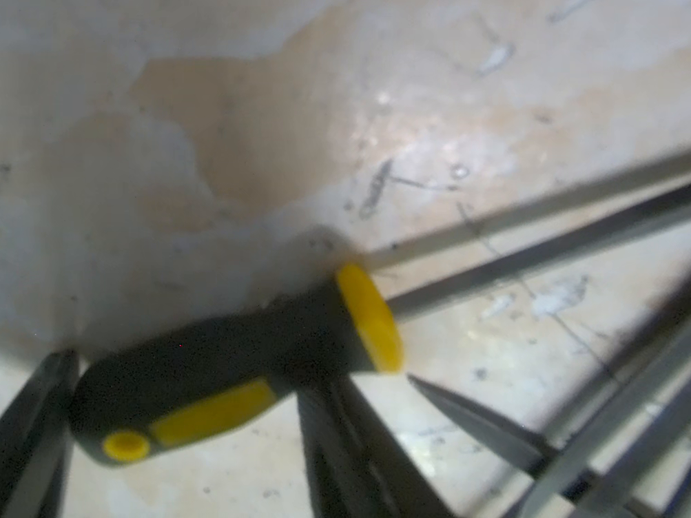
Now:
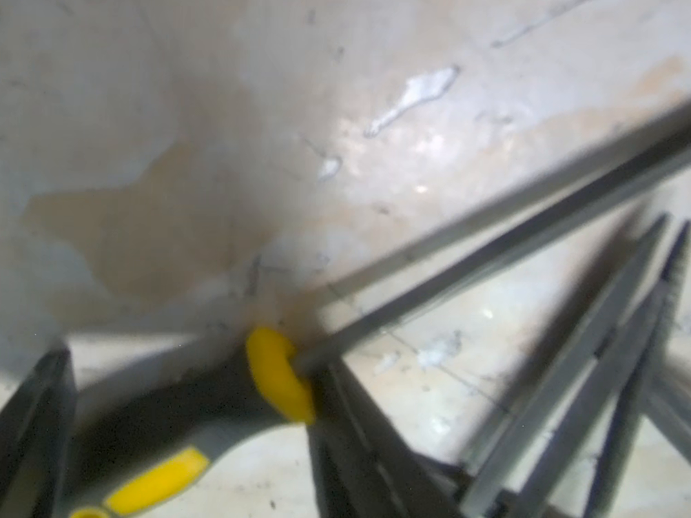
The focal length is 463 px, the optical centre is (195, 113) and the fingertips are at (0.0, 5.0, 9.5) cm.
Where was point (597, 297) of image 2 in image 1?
out of view
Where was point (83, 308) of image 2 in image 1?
[177, 209]
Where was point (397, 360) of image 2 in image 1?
[509, 304]
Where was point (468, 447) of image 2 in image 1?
[559, 415]
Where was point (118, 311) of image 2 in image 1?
[216, 215]
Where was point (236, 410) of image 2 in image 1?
[318, 345]
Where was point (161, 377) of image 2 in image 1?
[247, 299]
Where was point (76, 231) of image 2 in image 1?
[190, 111]
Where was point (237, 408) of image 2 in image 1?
[319, 343]
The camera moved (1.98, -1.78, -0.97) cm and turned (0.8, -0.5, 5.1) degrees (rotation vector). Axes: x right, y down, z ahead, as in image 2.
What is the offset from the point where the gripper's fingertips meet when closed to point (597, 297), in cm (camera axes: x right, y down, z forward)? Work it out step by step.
Same point in image 1: out of view, so can't triangulate
Depth ≈ 8.4 cm
Right of the camera ≈ 7.3 cm
Down from the camera ≈ 3.1 cm
Offset = (right, down, depth) - fingertips = (7.3, 3.1, 8.4) - (0.0, 5.0, 9.5) = (7.3, -1.9, -1.1) cm
Would the fingertips close on that exact spot? no
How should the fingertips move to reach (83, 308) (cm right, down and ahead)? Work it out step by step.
Same point in image 1: (177, 209)
Lens distortion: small
With the camera's turn undone = (177, 209) rotated by (-0.8, 0.5, -5.1) degrees = (190, 217)
Parallax in x = 190 - 83 = 107 px
Pixels from centre = 190 - 195 = -5 px
Depth = (focal length × move right - pixels from centre × move ahead) / parallax = (463 × 1.98 - (-5) × (-0.97)) / 107 = (916.74 - 4.85) / 107 = 911.89 / 107 = 8.5 cm
Right of the camera ≈ -2.1 cm
Down from the camera ≈ 3.4 cm
Offset = (right, down, depth) - fingertips = (-2.1, 3.4, 8.5) - (0.0, 5.0, 9.5) = (-2.1, -1.6, -1.0) cm
Would the fingertips close on that exact spot? no
